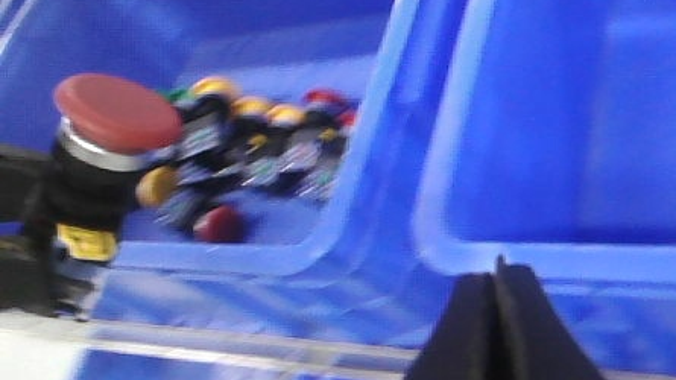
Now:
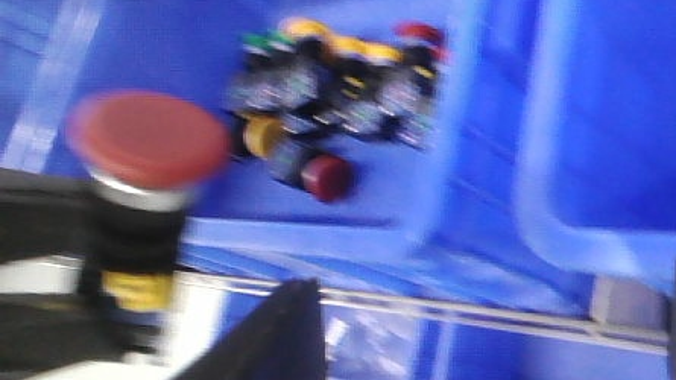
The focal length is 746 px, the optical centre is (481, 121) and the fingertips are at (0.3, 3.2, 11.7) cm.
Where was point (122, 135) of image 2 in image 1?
[95, 103]
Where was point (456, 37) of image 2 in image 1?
[366, 92]
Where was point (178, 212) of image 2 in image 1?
[134, 172]
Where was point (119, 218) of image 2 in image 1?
[79, 175]
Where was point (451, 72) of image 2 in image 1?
[365, 117]
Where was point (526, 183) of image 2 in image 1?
[424, 203]
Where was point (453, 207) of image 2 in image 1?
[355, 231]
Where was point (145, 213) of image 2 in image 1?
[104, 171]
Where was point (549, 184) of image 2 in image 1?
[444, 205]
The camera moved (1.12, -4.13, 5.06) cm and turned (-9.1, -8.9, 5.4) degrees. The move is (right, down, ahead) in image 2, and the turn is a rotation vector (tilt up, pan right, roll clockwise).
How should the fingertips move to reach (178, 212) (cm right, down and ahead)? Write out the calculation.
In image 1: (134, 172)
Lens distortion: small
With the camera's turn undone = (134, 172) rotated by (9.1, 8.9, -5.4) degrees = (267, 79)
Disparity in y = 79 - 212 = -133 px
Pixels from centre = 79 - 121 = -42 px
Depth = (focal length × move down - pixels from centre × move ahead) / disparity = (746 × (-4.13) - (-42) × 5.06) / (-133) = (-3080.98 - (-212.52)) / (-133) = -2868.46 / (-133) = 21.6 cm
Right of the camera = (x - centre x) × depth / focal length = (178 - 481) × 21.6 / 746 = -8.8 cm
Down from the camera = (y - centre y) × depth / focal length = (212 - 121) × 21.6 / 746 = 2.6 cm
From the fingertips = (right, down, depth) - fingertips = (-8.8, 2.6, 21.6) - (0.3, 3.2, 11.7) = (-9.1, -0.6, 9.9) cm
Between the fingers? no
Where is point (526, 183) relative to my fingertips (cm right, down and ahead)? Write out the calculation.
In image 1: (424, 203)
Lens distortion: small
With the camera's turn undone = (424, 203) rotated by (9.1, 8.9, -5.4) degrees = (543, 84)
Disparity in y = 84 - 183 = -99 px
Pixels from centre = 84 - 121 = -37 px
Depth = (focal length × move down - pixels from centre × move ahead) / disparity = (746 × (-4.13) - (-37) × 5.06) / (-99) = (-3080.98 - (-187.22)) / (-99) = -2893.76 / (-99) = 29.2 cm
Right of the camera = (x - centre x) × depth / focal length = (526 - 481) × 29.2 / 746 = 1.8 cm
Down from the camera = (y - centre y) × depth / focal length = (183 - 121) × 29.2 / 746 = 2.4 cm
From the fingertips = (right, down, depth) - fingertips = (1.8, 2.4, 29.2) - (0.3, 3.2, 11.7) = (1.5, -0.8, 17.5) cm
Between the fingers? no
